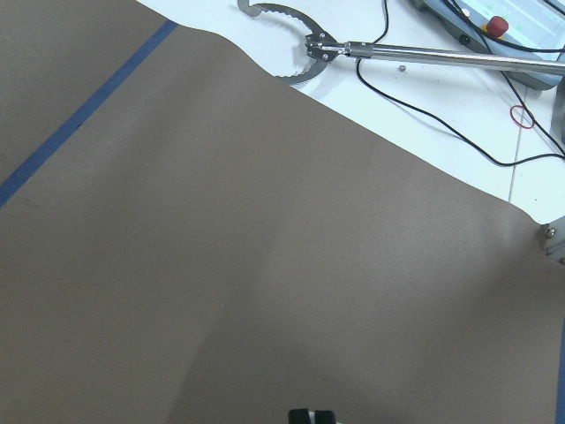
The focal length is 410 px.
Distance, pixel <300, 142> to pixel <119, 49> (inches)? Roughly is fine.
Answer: 6 in.
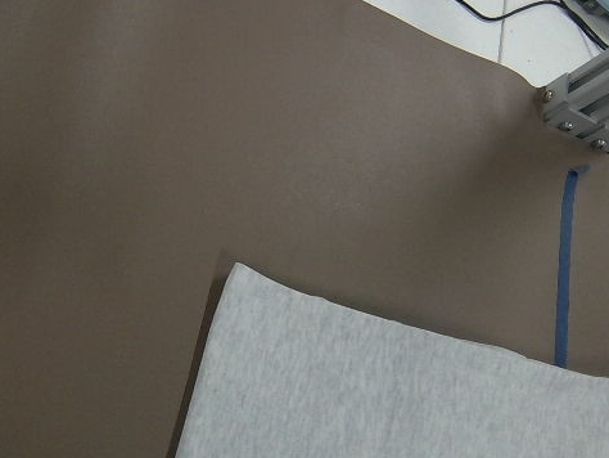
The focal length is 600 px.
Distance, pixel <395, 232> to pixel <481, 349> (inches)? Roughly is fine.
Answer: 3 in.
